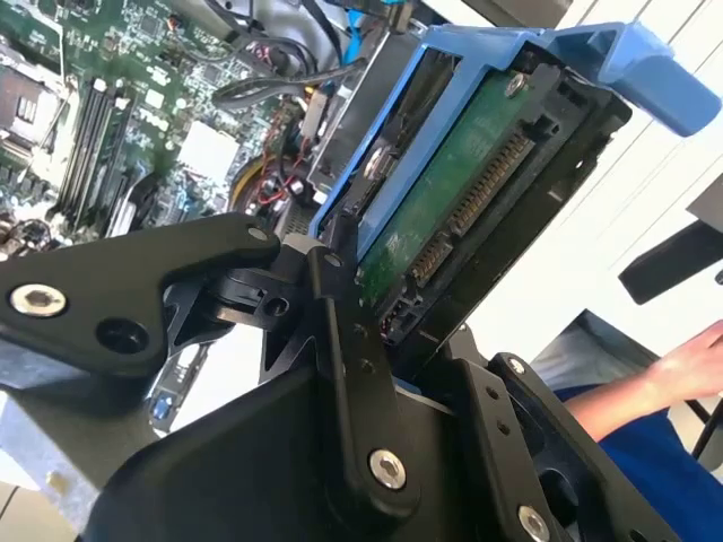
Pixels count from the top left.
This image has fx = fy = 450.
Relative to the camera, the spot at pixel [20, 186] sits at a depth of forty-four centimetres.
The distance between the lens and the spot at pixel [251, 439] is seven centimetres.
The depth at the spot at pixel [89, 201] is forty-five centimetres.
The depth of the spot at pixel [302, 46] is thirty-eight centimetres.
